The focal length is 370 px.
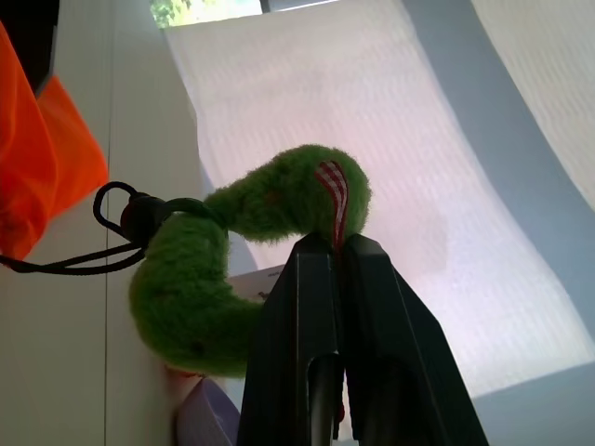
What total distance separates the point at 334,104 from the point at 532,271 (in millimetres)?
615

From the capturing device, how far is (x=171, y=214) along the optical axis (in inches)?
4.36

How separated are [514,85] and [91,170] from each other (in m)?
0.990

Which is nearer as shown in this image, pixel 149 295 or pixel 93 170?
pixel 149 295

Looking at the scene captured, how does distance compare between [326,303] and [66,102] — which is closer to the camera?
[326,303]

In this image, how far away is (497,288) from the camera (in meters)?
0.841

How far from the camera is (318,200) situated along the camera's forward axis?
3.96 inches

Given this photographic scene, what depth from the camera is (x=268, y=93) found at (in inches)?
38.01

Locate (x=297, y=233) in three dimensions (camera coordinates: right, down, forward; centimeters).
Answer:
(0.1, 0.3, 11.0)

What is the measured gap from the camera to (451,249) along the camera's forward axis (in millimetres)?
859

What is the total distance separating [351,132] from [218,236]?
858mm

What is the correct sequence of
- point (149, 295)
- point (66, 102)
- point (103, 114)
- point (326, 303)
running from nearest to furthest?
point (326, 303) < point (149, 295) < point (66, 102) < point (103, 114)

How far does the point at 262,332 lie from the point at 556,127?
107.3cm

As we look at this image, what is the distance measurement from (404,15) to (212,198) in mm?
1039

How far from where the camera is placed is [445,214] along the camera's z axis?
0.869m

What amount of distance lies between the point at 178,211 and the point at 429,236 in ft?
2.743

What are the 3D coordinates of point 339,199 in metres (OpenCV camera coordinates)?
(0.012, -0.006, 0.096)

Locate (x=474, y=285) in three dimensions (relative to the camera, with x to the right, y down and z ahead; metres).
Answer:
(0.418, 0.147, 0.846)

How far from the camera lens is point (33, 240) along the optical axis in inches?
8.46

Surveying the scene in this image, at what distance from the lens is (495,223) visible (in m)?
0.858

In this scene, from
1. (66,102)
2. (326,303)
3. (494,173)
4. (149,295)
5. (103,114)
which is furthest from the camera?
(494,173)

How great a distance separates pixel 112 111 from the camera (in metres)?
0.434

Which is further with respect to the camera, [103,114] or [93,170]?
[103,114]
